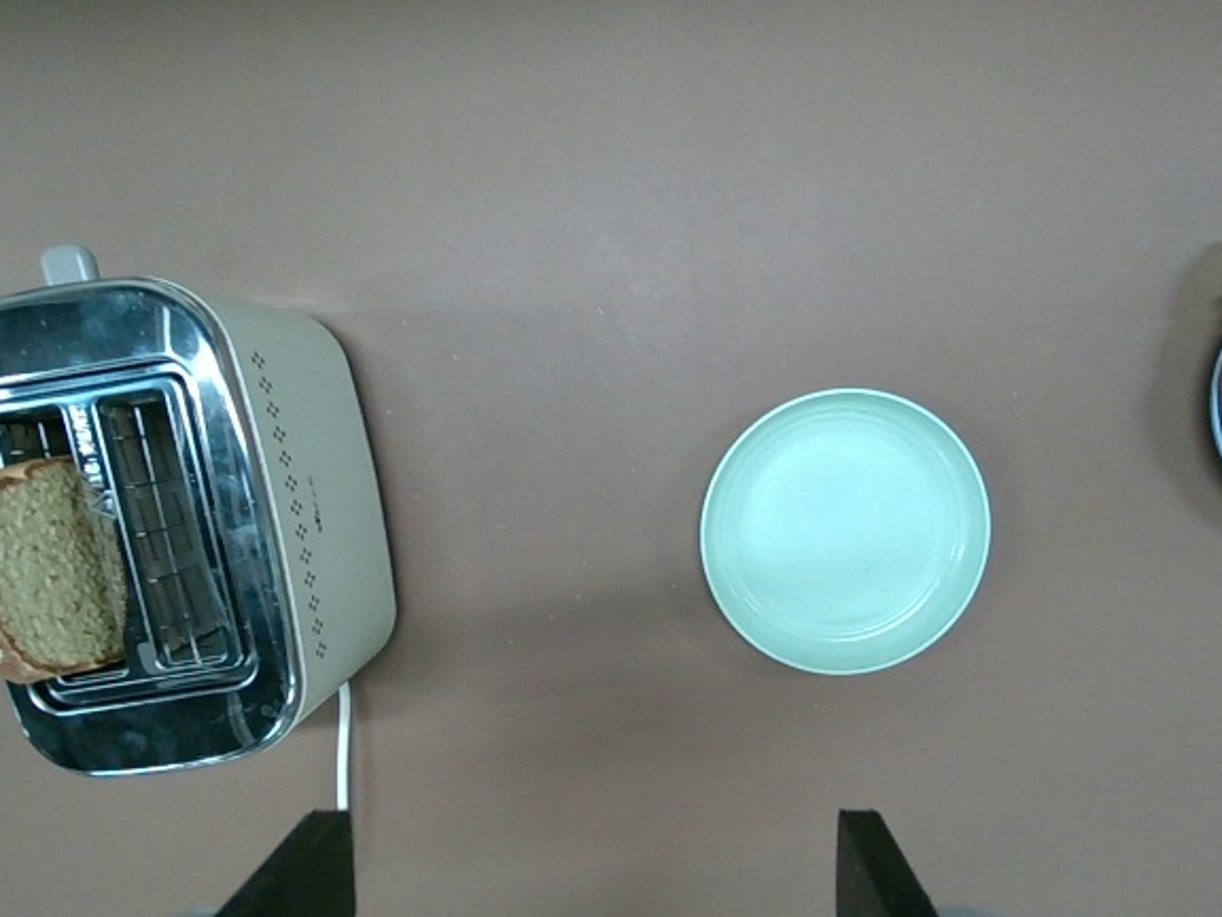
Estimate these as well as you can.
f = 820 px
The breadth of the pale green plate at pixel column 847, row 518 is about 19.9 cm.
Seen from the camera, the toaster at pixel column 206, row 412 lies at a depth of 39.8 cm.
Measured point to point, the pale green plate at pixel column 847, row 518 and the bread slice at pixel column 45, row 591 are 47.0 cm apart.
The camera sees the pale green plate at pixel column 847, row 518 at a depth of 58.0 cm.
From the lens, the bread slice at pixel column 45, row 591 is about 39.1 cm away.
